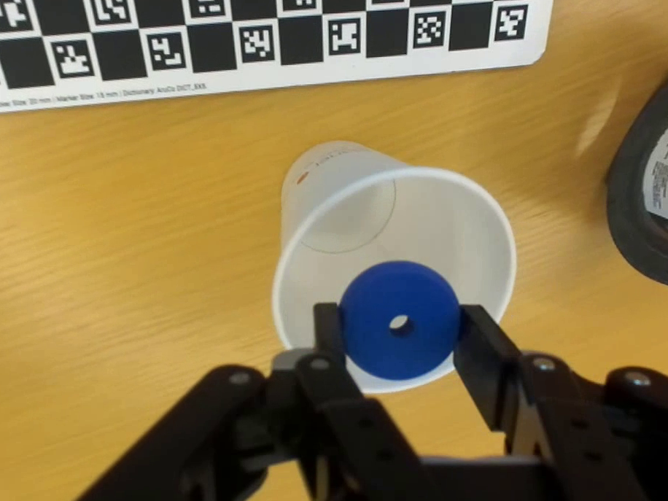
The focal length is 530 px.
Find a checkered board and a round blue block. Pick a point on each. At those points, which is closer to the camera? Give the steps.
Checkered board: at (272, 76), depth ~ 24.8 cm
Round blue block: at (399, 288), depth ~ 16.2 cm
Compare the depths: 16.2 < 24.8
Answer: round blue block
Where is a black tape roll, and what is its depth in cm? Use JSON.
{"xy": [629, 182], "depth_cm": 27.8}
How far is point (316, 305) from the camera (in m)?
0.16
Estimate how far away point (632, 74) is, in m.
0.28
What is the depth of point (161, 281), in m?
0.29
